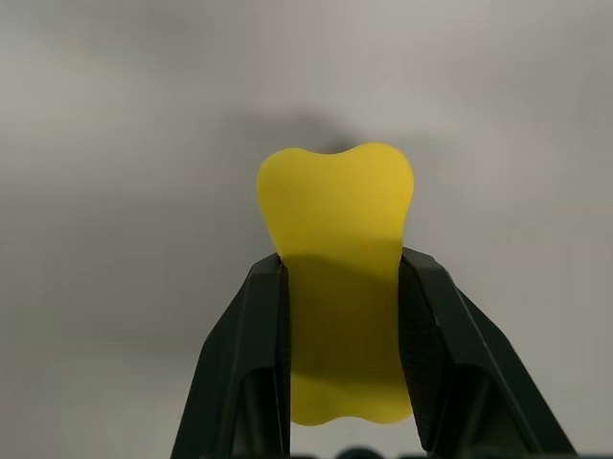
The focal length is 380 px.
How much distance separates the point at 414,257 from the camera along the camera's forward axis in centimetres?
8.4

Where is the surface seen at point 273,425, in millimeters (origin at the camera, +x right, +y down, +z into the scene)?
(-5, 34, 65)

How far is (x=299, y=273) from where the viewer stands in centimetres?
8.3

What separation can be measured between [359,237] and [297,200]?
0.016 meters

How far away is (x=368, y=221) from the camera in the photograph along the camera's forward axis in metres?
0.083

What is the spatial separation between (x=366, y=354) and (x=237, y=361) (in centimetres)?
3.5

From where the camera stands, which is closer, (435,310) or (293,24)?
(435,310)

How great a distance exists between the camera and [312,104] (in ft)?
0.344

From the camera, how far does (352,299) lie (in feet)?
0.275

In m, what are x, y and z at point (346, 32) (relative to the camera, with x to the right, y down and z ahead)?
(0.012, -0.053, 0.100)

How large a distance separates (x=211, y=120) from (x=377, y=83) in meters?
0.047

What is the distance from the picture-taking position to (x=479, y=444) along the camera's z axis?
2.44 inches

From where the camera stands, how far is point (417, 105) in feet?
0.347

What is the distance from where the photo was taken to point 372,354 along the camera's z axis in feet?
0.278

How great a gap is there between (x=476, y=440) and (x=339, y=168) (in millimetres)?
56

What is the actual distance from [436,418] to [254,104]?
3.38 inches

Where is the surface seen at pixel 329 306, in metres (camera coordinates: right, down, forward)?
(0.006, 0.017, 0.084)

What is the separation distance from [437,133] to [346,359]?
67 millimetres

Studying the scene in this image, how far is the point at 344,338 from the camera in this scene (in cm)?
8.4

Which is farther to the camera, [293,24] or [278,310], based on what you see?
[293,24]
